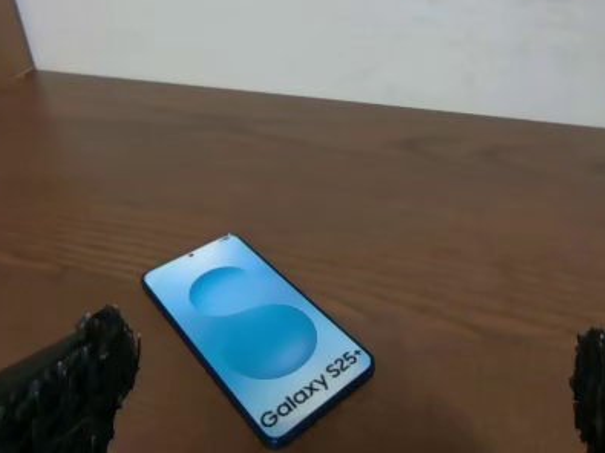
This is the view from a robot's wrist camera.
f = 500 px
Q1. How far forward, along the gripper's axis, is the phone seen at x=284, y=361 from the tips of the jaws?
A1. 13.4 centimeters

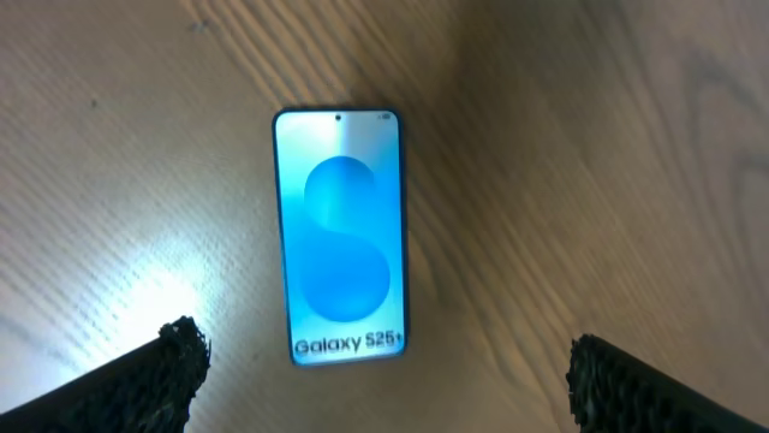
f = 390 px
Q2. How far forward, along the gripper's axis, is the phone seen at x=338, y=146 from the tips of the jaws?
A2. 15.5 centimeters

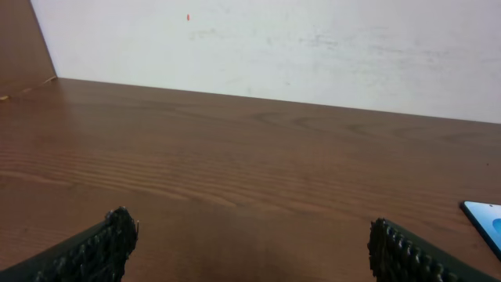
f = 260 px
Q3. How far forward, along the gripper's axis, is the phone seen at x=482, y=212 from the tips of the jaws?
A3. 18.7 centimeters

